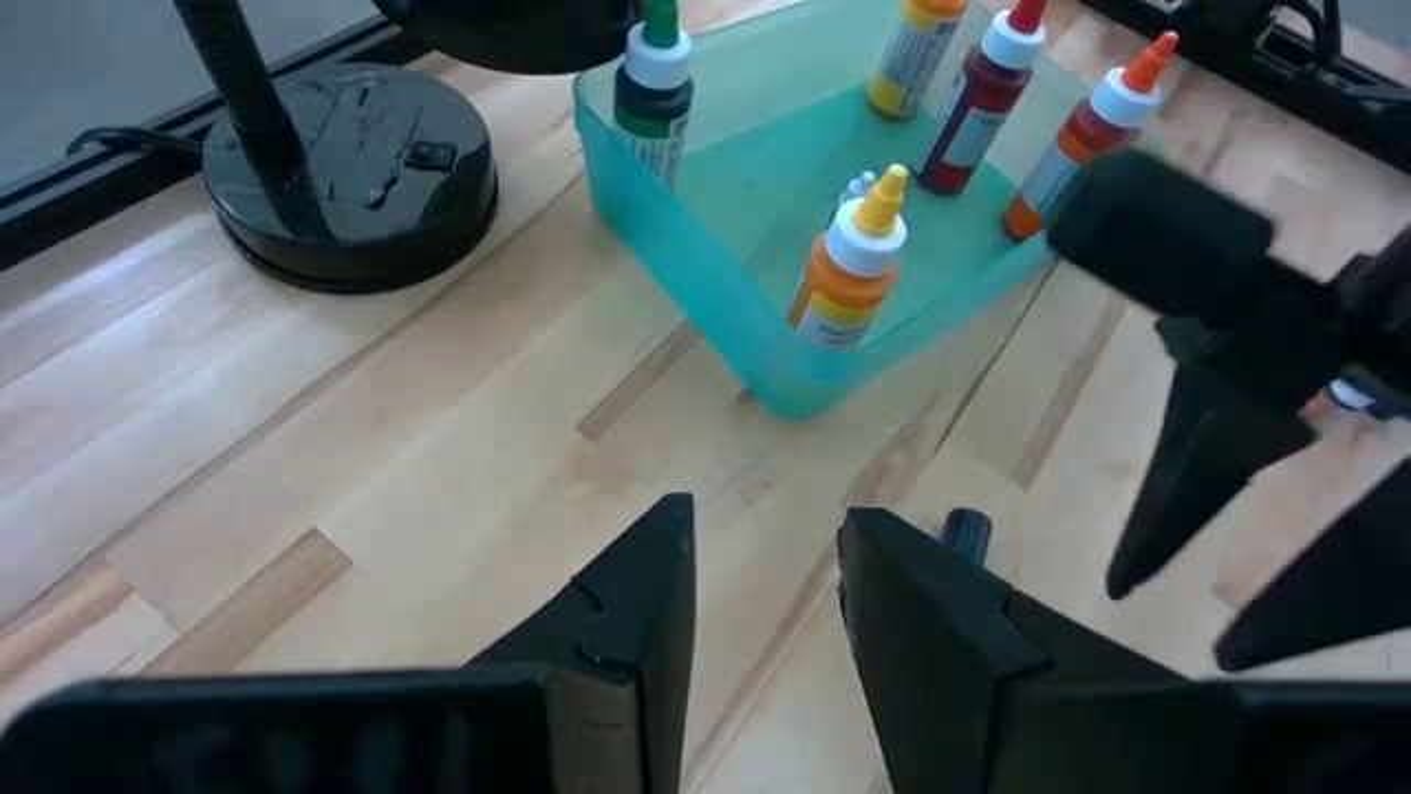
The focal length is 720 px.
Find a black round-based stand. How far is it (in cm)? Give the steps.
Pixel: (356, 208)
Edges: (217, 205), (489, 151)
Size in the image = √((489 − 217)² + (205 − 151)²) = 277 px
Actual size ≈ 11.8 cm
Depth = focal length × actual size ÷ size in the image = 720 × 11.8 ÷ 277 = 30.7 cm
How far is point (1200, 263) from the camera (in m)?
0.15
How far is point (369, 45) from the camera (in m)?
0.39
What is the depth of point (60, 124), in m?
0.34
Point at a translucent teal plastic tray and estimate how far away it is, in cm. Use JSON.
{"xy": [785, 135], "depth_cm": 42.0}
